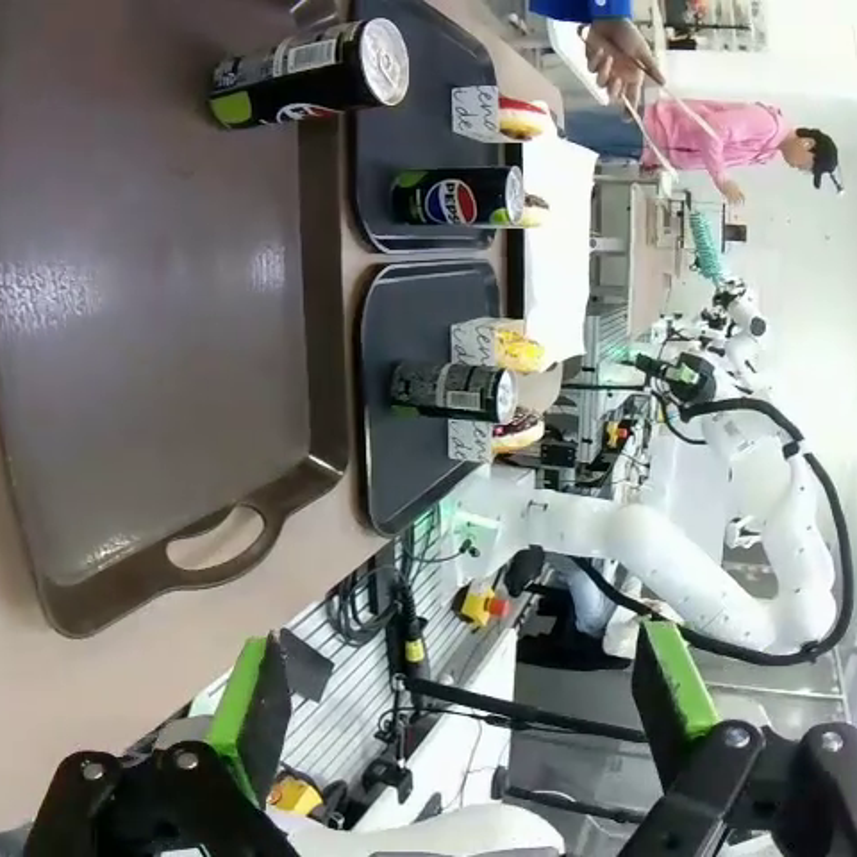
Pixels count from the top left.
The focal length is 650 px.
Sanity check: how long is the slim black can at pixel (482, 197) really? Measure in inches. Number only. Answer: 4.8
